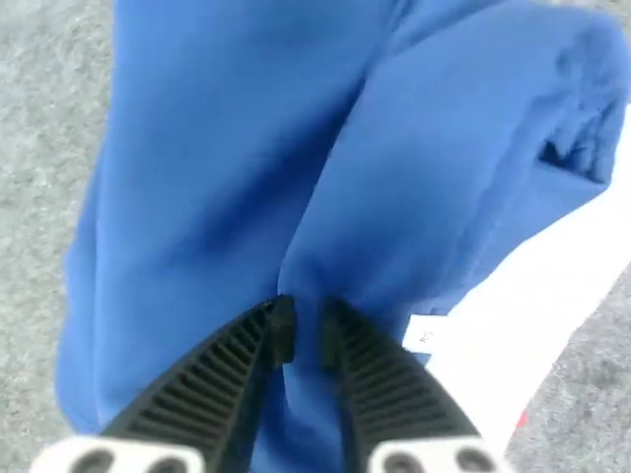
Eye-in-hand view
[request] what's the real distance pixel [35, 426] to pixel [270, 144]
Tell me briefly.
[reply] About 19.0 cm apart.
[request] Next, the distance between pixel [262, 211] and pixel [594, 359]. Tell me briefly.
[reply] 16.1 cm or so.
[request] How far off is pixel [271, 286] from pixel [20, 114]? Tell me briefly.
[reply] That's roughly 16.4 cm.
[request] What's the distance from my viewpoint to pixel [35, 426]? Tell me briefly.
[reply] Approximately 21.8 cm.
